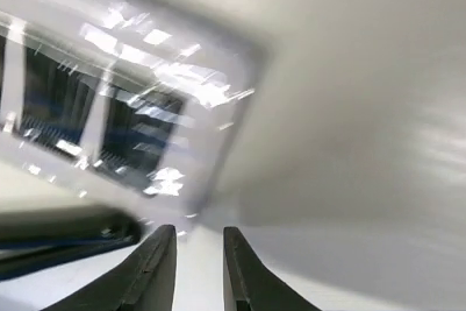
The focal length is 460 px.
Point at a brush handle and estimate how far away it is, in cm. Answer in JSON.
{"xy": [31, 231], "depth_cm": 18.5}
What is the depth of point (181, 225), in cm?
16.3
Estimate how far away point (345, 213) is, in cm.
13.8
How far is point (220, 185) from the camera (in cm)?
14.6
